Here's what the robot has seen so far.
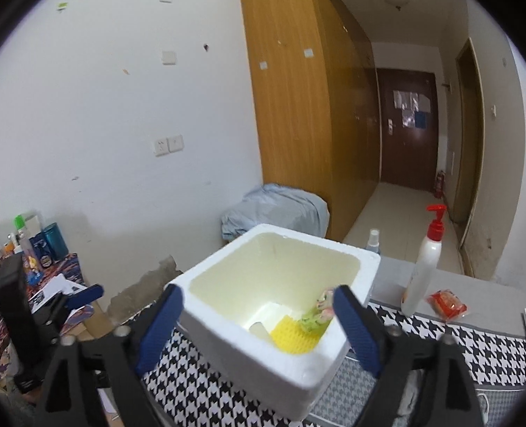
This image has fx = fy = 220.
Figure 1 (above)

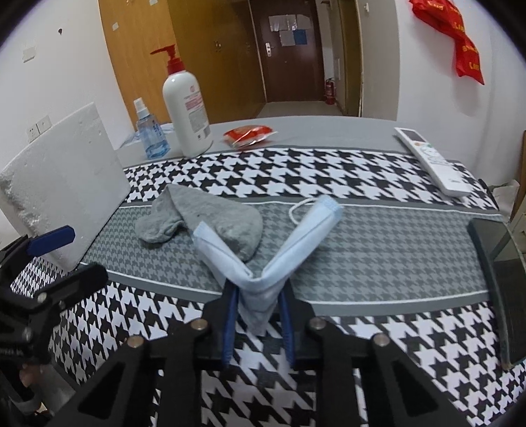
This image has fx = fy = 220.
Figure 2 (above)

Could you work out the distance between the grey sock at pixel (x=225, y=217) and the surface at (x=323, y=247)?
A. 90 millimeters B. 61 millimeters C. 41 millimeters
A
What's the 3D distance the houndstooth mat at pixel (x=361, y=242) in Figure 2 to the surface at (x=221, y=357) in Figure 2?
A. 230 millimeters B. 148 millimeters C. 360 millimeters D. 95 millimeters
B
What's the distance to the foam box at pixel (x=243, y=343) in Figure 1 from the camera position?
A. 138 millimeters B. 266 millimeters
A
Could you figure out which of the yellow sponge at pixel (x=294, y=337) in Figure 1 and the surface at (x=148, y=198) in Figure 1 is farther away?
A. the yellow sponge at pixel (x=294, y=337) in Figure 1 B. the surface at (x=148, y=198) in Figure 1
B
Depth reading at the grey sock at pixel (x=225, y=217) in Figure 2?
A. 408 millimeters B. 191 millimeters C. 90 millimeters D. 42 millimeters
B
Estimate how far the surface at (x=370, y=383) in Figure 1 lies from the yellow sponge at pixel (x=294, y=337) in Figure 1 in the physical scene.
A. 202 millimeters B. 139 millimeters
B
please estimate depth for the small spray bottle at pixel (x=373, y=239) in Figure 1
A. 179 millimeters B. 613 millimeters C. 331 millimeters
C
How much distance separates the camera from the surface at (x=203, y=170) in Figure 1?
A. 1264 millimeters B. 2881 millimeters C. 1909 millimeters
A
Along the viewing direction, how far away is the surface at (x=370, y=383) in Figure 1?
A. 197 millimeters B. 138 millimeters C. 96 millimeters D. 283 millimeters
A
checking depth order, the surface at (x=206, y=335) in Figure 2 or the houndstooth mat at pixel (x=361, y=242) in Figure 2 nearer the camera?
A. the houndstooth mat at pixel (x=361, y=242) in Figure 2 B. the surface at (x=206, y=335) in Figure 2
B
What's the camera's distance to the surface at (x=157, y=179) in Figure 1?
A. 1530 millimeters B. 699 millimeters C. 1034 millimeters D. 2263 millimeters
C
